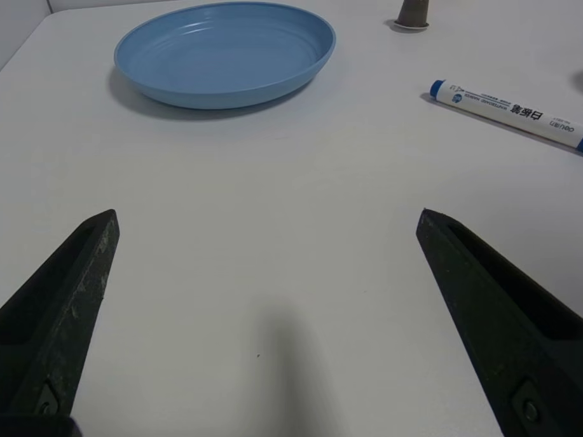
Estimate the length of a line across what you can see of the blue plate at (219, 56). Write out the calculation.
Physical size ≈ 19.0 cm
Edge pixels: (115, 64), (333, 46)
Size in pixels = √((333 - 115)² + (64 - 46)²) = 219 px
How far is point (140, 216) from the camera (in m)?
0.255
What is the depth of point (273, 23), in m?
0.420
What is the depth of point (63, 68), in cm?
41.9
